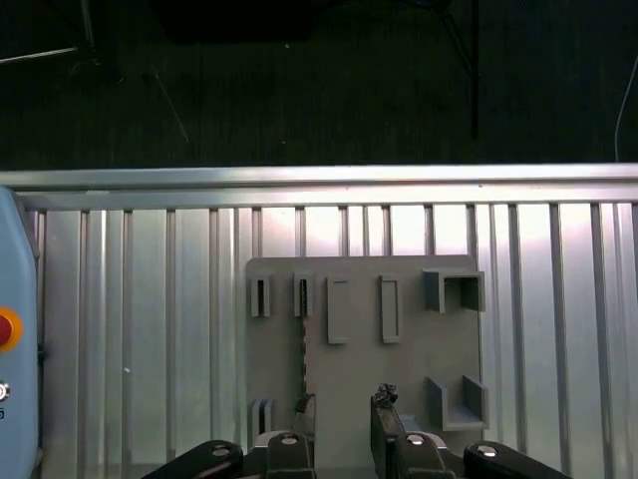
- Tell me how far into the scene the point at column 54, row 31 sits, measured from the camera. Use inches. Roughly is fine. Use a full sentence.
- The distance from the camera to the point at column 54, row 31 is 45 inches.
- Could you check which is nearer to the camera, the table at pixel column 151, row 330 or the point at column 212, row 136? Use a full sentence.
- Depth-wise, of the table at pixel column 151, row 330 and the point at column 212, row 136, the nearer is the table at pixel column 151, row 330.
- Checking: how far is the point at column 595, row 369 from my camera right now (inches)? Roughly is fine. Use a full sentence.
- The point at column 595, row 369 is at a depth of 14 inches.
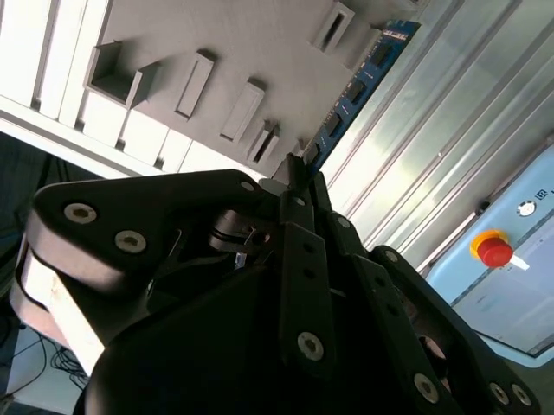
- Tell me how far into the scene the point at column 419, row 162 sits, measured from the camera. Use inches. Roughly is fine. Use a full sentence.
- The distance from the camera to the point at column 419, row 162 is 13 inches.
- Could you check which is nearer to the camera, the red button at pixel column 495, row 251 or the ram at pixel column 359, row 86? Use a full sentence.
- Depth-wise, of the red button at pixel column 495, row 251 and the ram at pixel column 359, row 86, the nearer is the ram.
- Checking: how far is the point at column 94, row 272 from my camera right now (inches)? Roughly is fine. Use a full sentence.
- The point at column 94, row 272 is at a depth of 3 inches.
